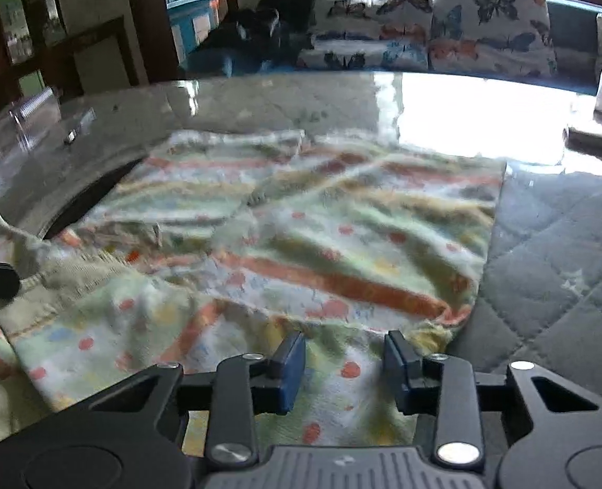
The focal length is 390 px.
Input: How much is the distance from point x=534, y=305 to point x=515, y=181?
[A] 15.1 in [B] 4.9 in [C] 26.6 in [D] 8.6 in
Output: B
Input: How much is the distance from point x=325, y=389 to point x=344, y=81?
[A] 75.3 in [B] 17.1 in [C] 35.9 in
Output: B
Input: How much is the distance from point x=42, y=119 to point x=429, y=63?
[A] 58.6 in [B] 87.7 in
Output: A
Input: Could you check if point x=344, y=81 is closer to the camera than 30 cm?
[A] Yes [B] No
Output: B
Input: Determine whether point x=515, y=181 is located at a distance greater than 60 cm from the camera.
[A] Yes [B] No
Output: B
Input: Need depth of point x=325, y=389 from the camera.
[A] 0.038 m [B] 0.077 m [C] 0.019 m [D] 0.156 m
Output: D
